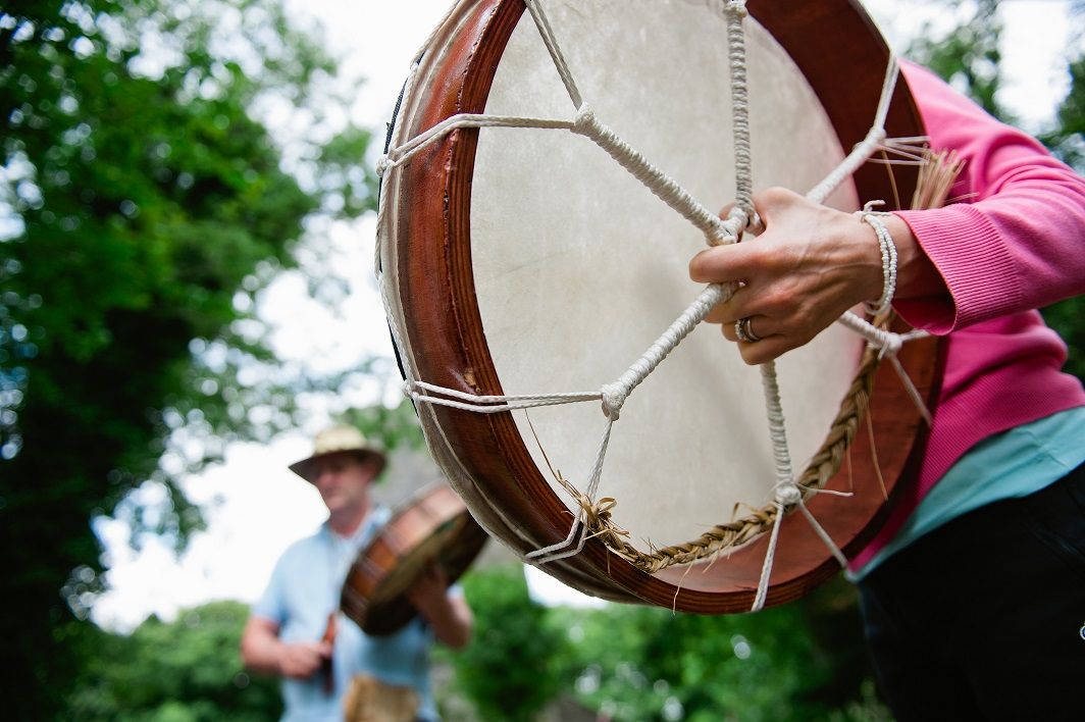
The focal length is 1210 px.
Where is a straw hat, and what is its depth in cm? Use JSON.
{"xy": [338, 446], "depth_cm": 431.8}
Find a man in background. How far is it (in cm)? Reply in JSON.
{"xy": [315, 598], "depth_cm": 401.8}
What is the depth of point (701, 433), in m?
1.950
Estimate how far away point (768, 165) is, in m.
2.043
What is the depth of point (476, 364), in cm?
168.2
